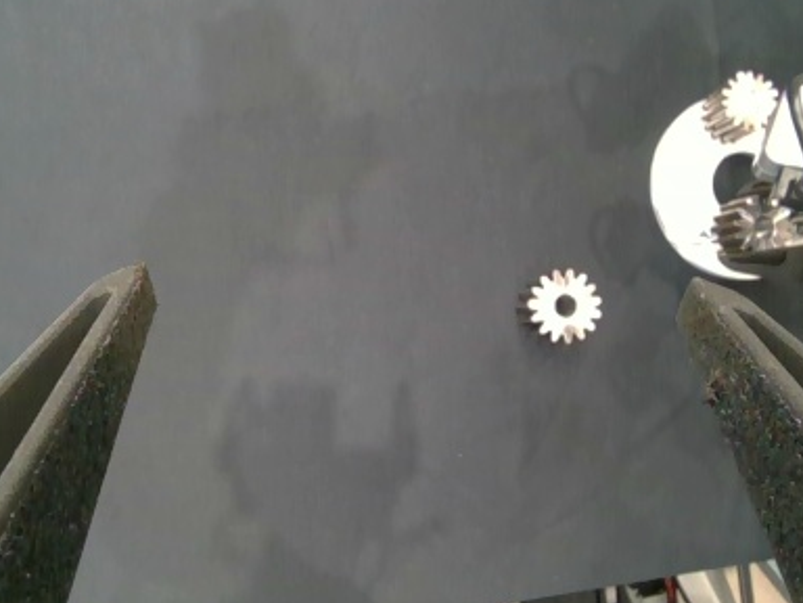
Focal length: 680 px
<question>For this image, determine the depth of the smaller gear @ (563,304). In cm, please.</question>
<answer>46.9 cm.</answer>
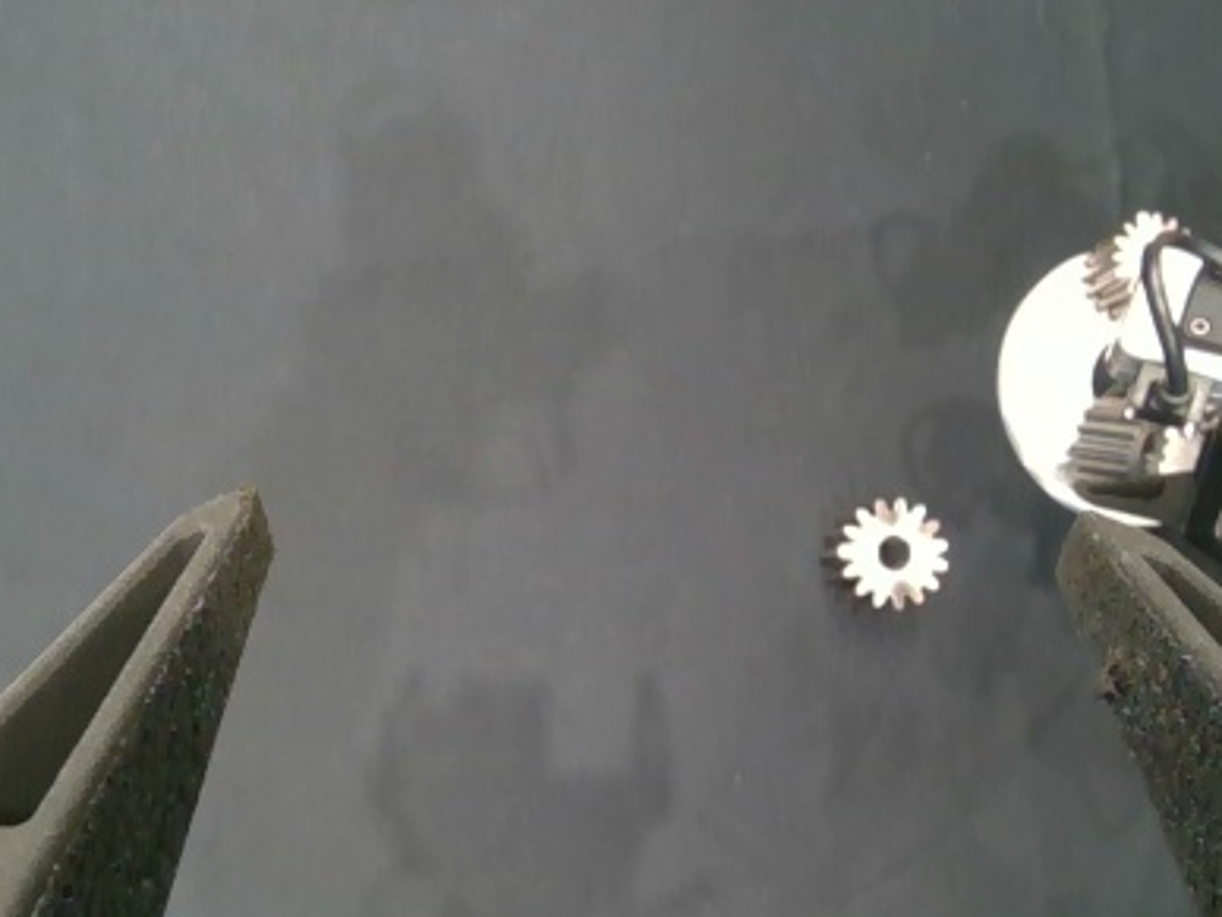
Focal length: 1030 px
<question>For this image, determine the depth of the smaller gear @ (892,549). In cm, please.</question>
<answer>47.0 cm.</answer>
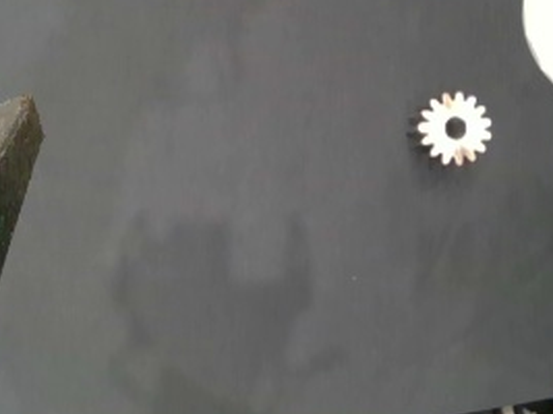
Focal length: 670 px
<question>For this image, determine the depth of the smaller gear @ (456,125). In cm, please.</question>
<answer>46.7 cm.</answer>
